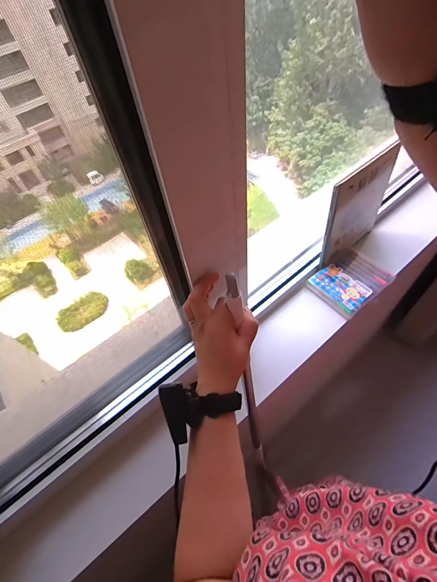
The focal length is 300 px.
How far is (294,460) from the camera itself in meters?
2.007

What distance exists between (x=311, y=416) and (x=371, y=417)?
1.198ft

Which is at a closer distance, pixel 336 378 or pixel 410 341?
pixel 410 341

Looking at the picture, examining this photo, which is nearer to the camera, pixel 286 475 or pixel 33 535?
pixel 33 535

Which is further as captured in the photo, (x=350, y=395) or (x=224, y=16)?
(x=350, y=395)

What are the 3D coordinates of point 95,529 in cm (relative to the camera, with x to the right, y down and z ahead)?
(-25.1, 48.9, 60.2)

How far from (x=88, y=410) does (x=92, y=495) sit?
21.7cm

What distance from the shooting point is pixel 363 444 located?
182.5 cm

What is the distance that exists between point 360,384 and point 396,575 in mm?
1760

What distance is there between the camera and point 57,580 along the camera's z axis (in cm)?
51.6

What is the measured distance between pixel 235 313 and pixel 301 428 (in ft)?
6.328

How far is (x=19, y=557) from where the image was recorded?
1.668ft

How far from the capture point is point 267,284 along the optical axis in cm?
76.1

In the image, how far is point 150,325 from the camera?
747 mm

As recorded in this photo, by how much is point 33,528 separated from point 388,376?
1.710m

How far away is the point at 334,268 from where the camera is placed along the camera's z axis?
2.384ft

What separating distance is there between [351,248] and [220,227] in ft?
1.679

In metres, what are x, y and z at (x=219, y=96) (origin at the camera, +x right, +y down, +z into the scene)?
(0.001, -0.171, 0.264)

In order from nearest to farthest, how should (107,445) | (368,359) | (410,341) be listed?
1. (107,445)
2. (410,341)
3. (368,359)

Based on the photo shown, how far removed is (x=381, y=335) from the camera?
1583 millimetres

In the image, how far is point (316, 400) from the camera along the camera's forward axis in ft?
6.365

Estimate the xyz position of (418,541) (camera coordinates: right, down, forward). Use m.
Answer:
(0.164, 0.206, 0.241)

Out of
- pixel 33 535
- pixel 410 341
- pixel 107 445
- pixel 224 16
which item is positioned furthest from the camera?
pixel 410 341
